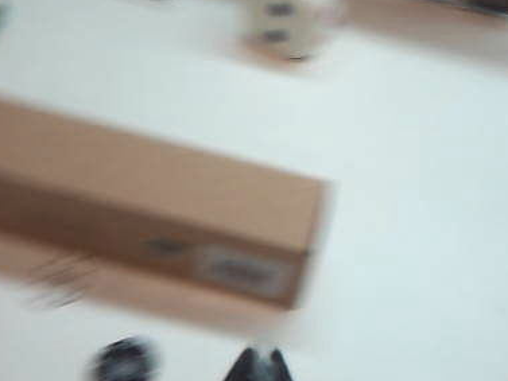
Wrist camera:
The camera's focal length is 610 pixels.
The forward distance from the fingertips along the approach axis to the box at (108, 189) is 25 centimeters.
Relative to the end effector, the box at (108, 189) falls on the left.
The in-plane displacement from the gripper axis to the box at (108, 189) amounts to 13 centimeters left and 17 centimeters down.
